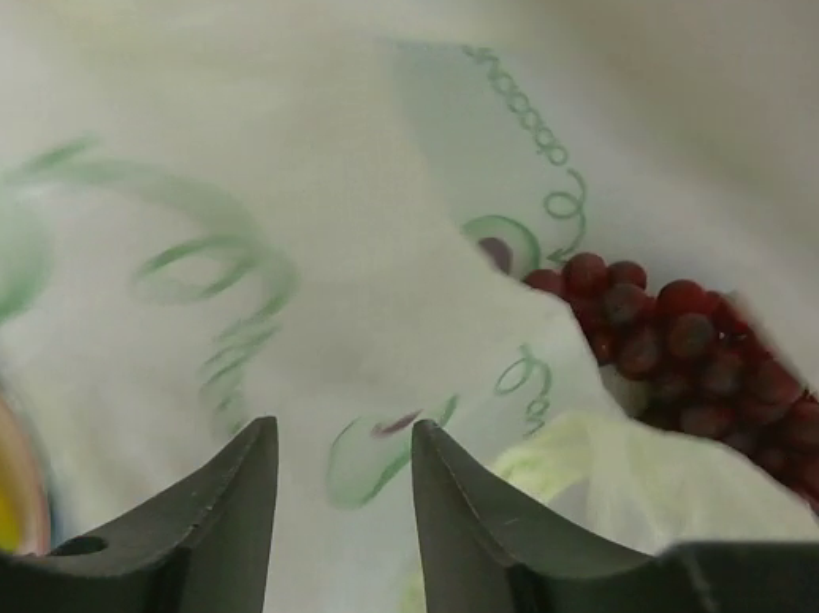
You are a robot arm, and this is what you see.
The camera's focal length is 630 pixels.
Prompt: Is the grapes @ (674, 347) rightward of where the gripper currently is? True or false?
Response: True

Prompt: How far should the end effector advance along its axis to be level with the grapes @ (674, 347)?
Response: Approx. 10.0 centimeters

